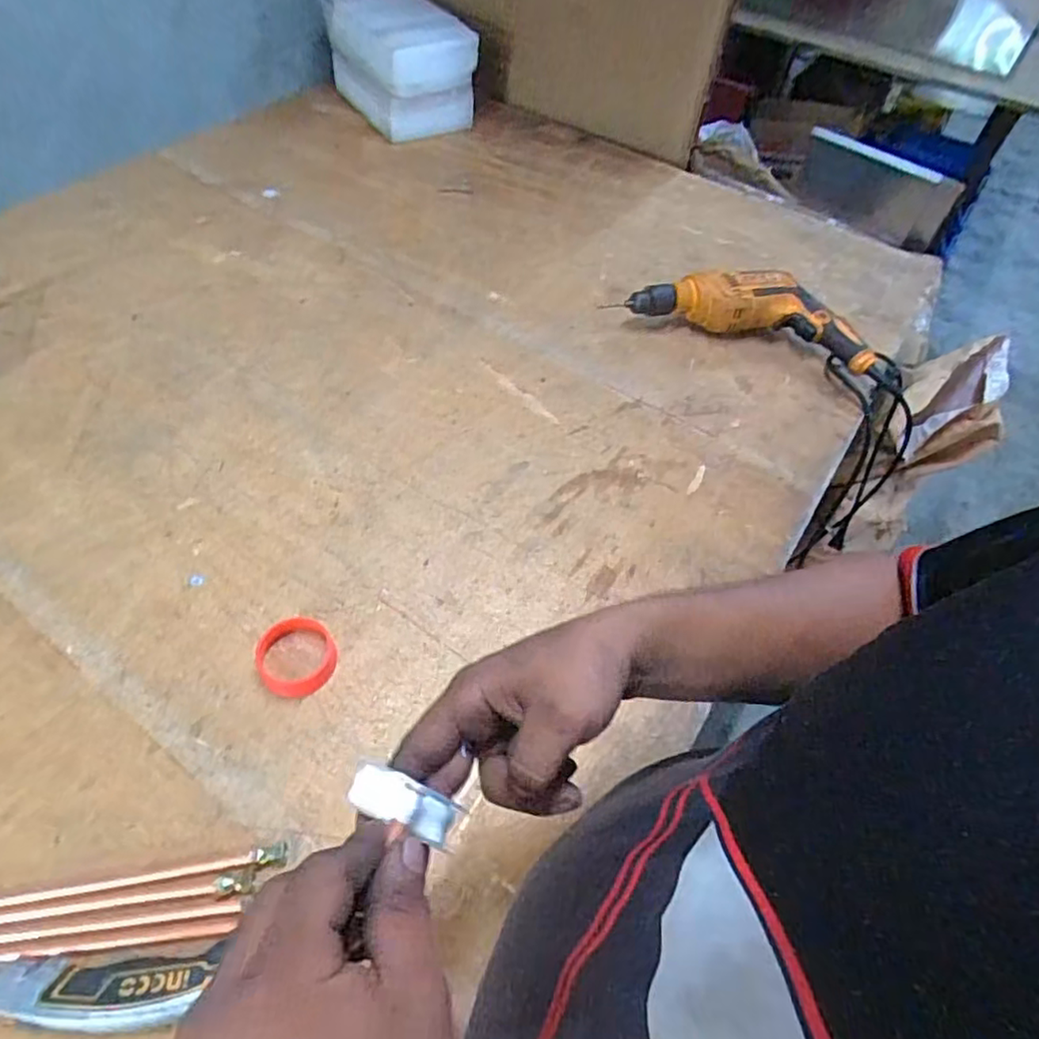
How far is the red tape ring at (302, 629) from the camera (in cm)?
57.0
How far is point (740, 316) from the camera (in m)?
0.852
